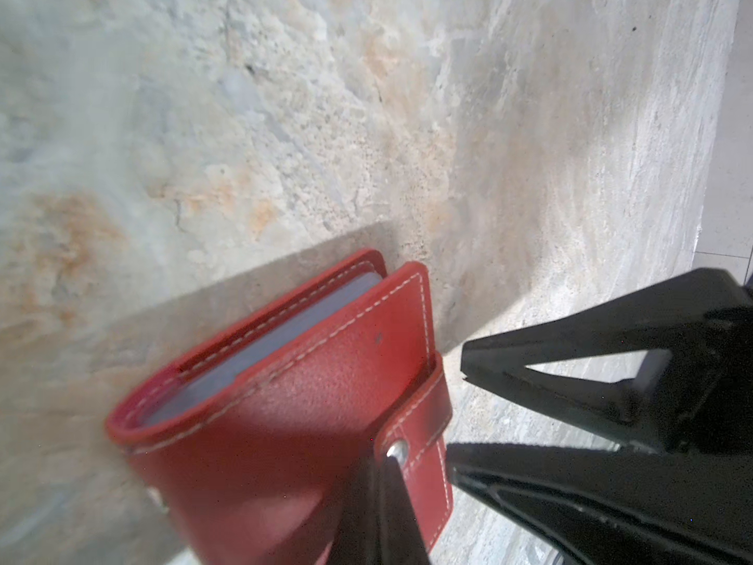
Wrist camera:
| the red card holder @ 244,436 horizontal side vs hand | left |
